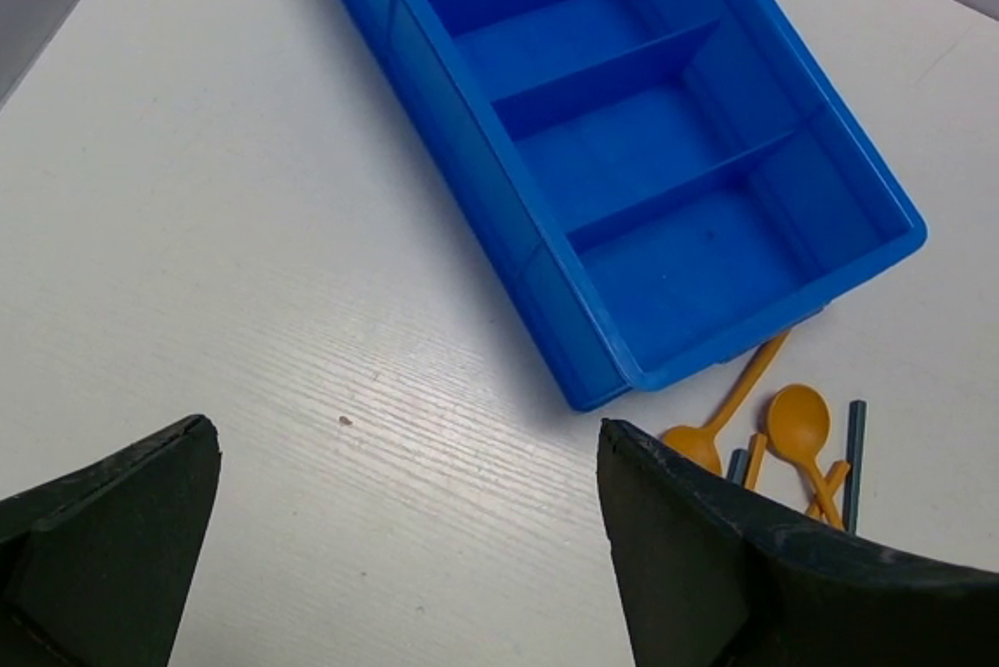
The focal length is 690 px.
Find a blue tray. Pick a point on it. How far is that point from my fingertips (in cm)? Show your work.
Where the fingertips would meet: at (404, 433), depth ≈ 14.9 cm
Blue tray: at (683, 218), depth ≈ 42.9 cm
Forward = object depth - fingertip depth = 42.9 - 14.9 = 28.0 cm
Right of the fingertips ≈ 16.6 cm
Down from the fingertips ≈ -10.4 cm
Straight-line distance = √(forward² + right² + down²) = √(28.0² + 16.6² + (-10.4)²) = 34.2 cm
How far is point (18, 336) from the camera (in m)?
0.355
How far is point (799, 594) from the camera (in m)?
0.067
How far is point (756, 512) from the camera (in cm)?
9.1
